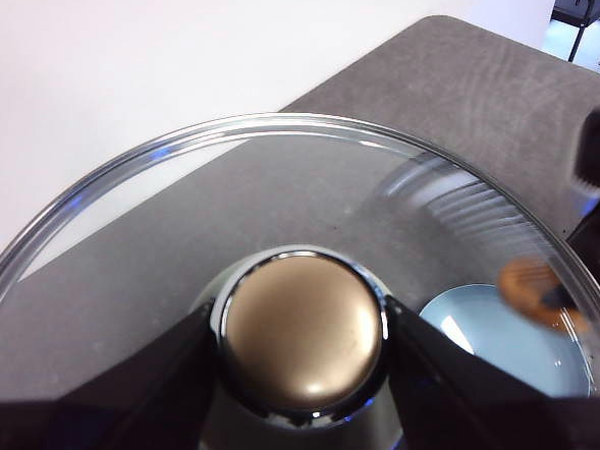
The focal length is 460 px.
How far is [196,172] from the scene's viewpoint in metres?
0.817

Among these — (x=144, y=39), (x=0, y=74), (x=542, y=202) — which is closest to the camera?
(x=0, y=74)

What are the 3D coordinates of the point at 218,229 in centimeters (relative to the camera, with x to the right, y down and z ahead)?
(-12.8, 0.7, 72.5)

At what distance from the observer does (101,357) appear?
2.020 ft

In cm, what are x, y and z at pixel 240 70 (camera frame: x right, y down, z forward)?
(-10.2, -26.7, 79.8)

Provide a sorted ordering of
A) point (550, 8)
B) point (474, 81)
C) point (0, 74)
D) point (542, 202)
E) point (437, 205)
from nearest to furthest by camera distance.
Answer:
point (437, 205) < point (0, 74) < point (542, 202) < point (474, 81) < point (550, 8)

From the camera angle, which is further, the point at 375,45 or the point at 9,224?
the point at 375,45

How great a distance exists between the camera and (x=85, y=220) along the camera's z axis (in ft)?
2.454

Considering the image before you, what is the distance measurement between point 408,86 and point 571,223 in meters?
0.407

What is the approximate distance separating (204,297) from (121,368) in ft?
0.153

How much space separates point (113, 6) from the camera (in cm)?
59.8

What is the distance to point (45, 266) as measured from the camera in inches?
28.74

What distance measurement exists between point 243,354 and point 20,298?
72.3cm

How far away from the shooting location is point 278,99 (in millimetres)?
902

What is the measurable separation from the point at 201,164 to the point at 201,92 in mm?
131

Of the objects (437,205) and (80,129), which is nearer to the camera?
(437,205)

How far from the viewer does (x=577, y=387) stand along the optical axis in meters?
0.494

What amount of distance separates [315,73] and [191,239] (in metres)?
0.437

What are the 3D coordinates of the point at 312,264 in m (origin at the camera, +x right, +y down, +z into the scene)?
(0.003, 0.010, 0.113)

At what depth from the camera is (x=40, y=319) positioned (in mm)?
667

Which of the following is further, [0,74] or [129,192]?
[129,192]

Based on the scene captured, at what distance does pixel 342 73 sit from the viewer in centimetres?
97.1

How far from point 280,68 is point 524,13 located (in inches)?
37.48
